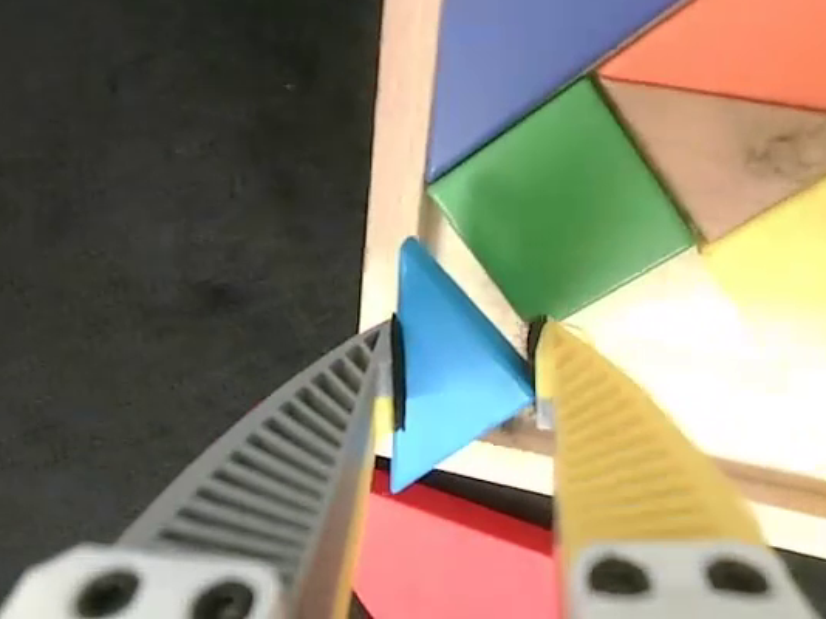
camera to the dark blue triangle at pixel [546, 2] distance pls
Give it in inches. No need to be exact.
Around 5 in.
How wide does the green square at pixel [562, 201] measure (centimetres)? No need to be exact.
I'd say 4 cm.
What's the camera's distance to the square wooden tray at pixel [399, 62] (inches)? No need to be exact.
5 in, roughly.
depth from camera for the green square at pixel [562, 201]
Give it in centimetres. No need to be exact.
About 13 cm.
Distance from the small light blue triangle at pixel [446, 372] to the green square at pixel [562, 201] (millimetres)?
~37 mm
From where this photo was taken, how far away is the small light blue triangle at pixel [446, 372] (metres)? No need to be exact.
Its depth is about 0.12 m.
